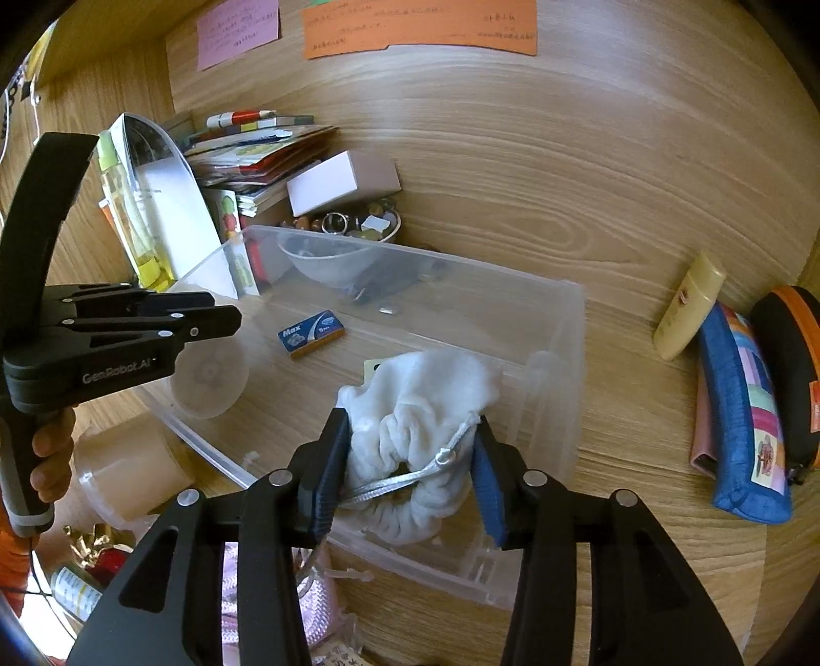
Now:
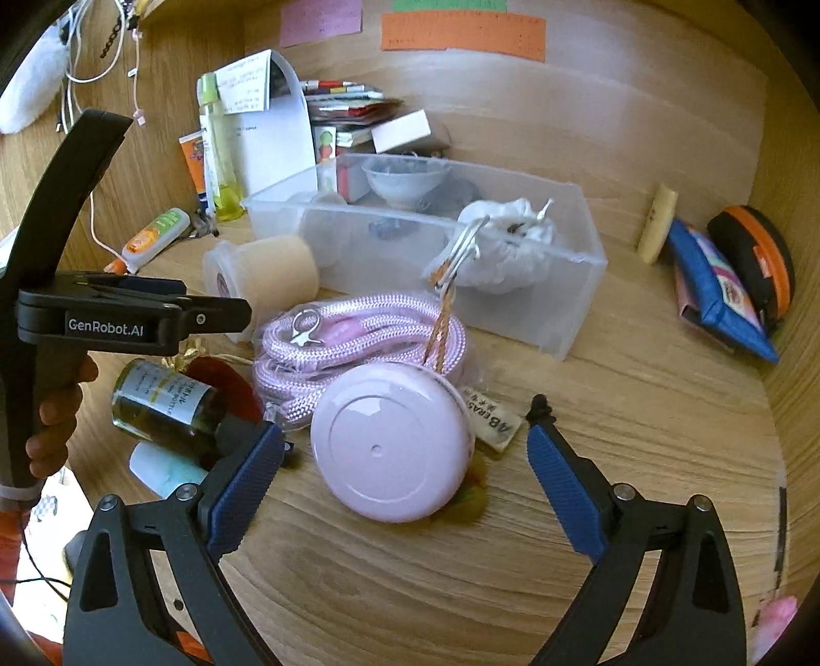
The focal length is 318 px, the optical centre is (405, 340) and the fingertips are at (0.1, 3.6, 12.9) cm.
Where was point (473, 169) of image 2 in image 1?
[418, 256]
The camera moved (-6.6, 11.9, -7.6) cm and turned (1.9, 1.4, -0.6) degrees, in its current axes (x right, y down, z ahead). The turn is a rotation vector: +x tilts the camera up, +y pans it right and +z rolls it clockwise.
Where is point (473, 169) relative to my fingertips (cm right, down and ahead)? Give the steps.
Same point in image 1: (418, 256)
Lens distortion: too large to triangulate
Depth: about 27.0 cm
Right of the camera: about 6.6 cm
Down from the camera: about -16.5 cm
Offset = (right, down, depth) - fingertips = (6.6, -16.5, 27.0) - (0.1, 3.6, 12.9) = (6.5, -20.1, 14.1) cm
Is that point where the fingertips would close? no
